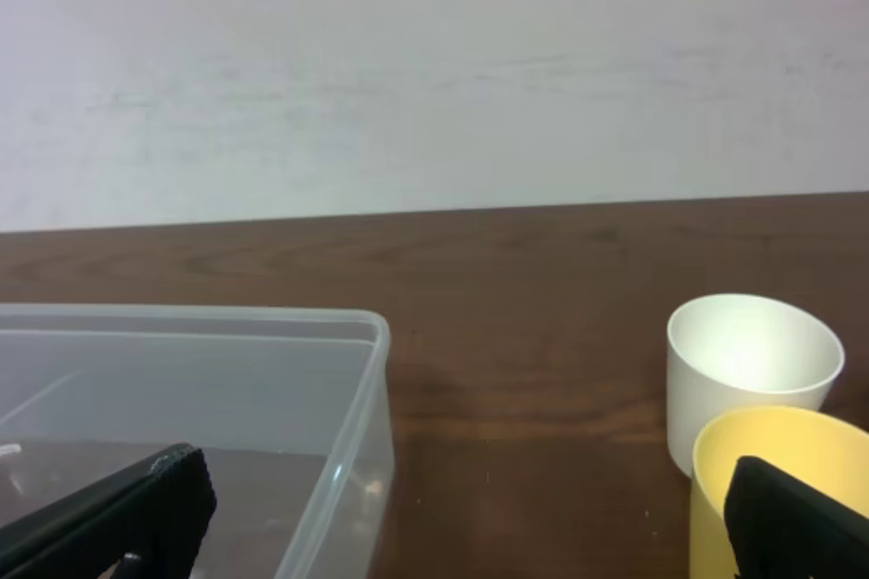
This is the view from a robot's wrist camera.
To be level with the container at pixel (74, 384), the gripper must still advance 0.20 m.
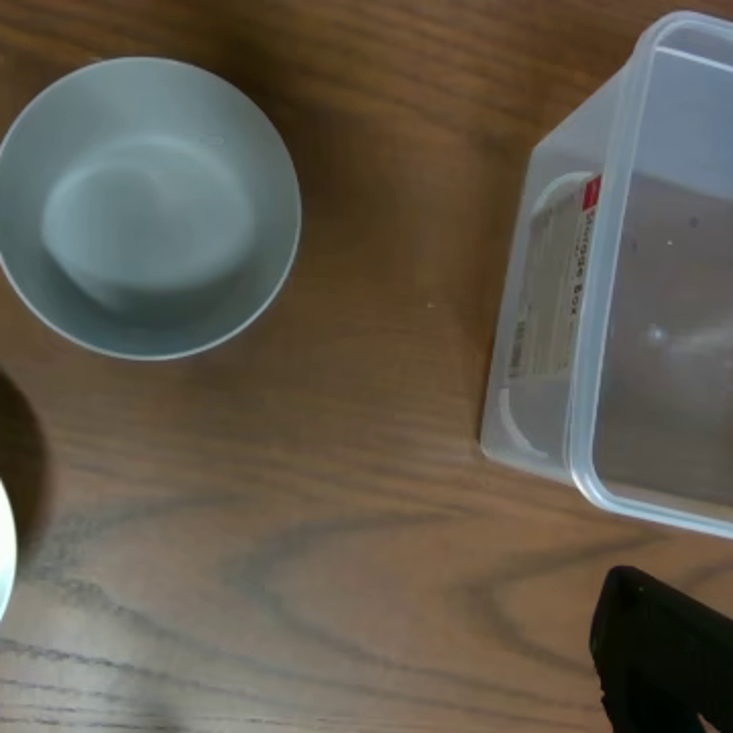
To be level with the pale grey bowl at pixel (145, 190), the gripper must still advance 0.23 m.
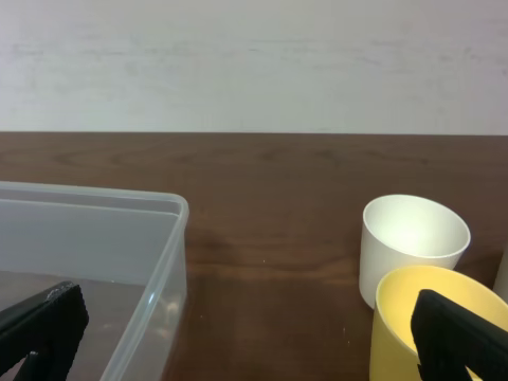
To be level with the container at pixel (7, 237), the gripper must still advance 0.19 m.
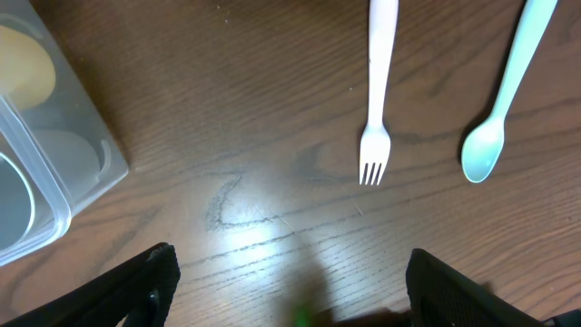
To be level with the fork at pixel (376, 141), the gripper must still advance 0.16 m.
